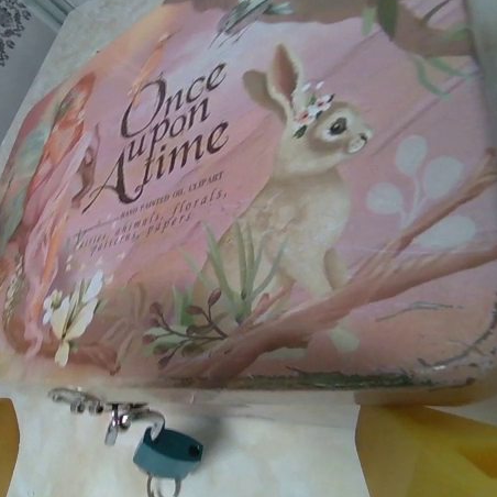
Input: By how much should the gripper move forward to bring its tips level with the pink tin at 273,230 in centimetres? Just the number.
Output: 2.2
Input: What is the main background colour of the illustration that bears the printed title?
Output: Pink
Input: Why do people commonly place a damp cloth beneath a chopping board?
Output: A damp cloth keeps the chopping board from slipping during use.
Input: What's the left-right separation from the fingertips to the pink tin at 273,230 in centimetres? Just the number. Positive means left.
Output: -2.0
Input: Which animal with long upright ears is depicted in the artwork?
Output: A rabbit
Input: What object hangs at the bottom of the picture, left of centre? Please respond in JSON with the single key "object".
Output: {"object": "padlock"}
